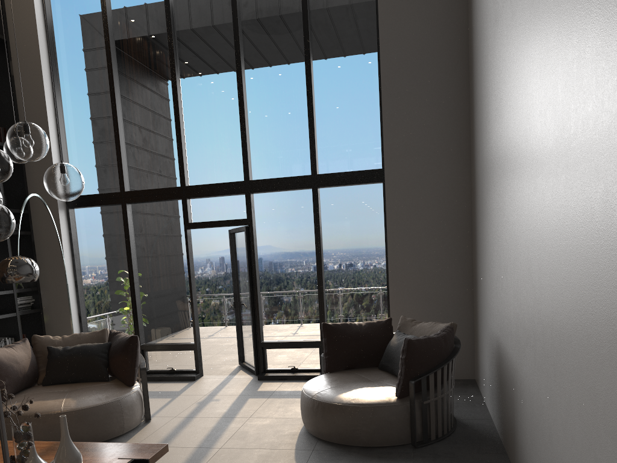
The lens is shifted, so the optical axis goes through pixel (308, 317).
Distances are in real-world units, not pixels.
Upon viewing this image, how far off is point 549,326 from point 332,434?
2.23 m

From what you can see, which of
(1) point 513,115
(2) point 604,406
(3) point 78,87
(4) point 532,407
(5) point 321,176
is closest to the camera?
(2) point 604,406

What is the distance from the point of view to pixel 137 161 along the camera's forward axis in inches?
273

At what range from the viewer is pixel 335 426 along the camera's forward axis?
4.32 m

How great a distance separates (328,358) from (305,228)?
207 cm

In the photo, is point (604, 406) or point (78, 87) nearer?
point (604, 406)

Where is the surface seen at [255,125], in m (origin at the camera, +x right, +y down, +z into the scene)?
(-0.66, -2.39, 6.57)

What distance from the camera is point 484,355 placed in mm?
5204

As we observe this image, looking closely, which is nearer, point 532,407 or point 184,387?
point 532,407

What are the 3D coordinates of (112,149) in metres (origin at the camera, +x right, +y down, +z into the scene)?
(-2.60, -2.22, 6.99)

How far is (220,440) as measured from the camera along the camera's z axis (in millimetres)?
4647

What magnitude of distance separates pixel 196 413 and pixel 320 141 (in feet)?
11.6

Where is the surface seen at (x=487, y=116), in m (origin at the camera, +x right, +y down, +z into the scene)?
(1.52, -1.72, 4.50)

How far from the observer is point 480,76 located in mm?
4846

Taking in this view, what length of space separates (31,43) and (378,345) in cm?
585

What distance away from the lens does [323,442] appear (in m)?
4.46

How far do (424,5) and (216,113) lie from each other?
2712mm

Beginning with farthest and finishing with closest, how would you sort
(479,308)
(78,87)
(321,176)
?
(78,87) > (321,176) > (479,308)

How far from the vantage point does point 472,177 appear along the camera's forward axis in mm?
5767

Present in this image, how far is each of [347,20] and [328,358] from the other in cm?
401

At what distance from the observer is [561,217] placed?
230 centimetres

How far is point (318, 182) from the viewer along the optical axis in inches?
252

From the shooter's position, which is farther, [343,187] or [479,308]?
[343,187]
